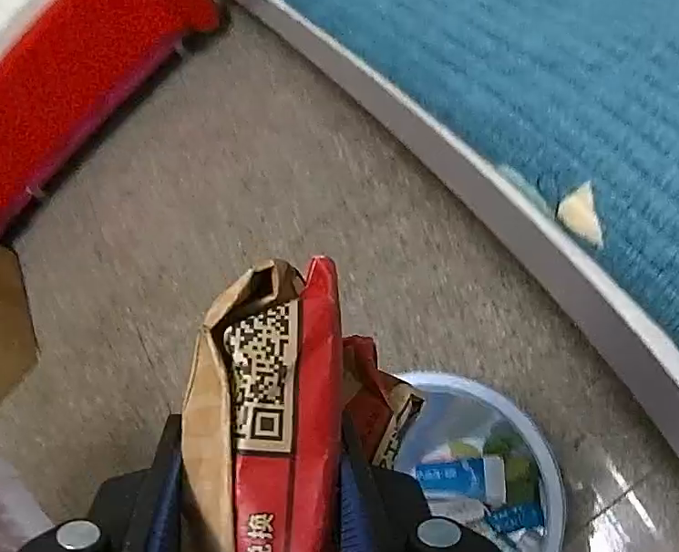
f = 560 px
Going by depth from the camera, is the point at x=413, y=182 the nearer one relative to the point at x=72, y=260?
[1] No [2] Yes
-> [2]
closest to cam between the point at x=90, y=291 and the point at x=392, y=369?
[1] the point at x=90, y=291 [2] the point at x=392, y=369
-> [2]
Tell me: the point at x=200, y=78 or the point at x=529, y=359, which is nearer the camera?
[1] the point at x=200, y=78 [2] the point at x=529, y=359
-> [2]
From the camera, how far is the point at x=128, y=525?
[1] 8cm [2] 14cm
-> [1]
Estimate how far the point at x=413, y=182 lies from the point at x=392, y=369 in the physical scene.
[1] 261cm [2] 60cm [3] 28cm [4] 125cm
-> [3]
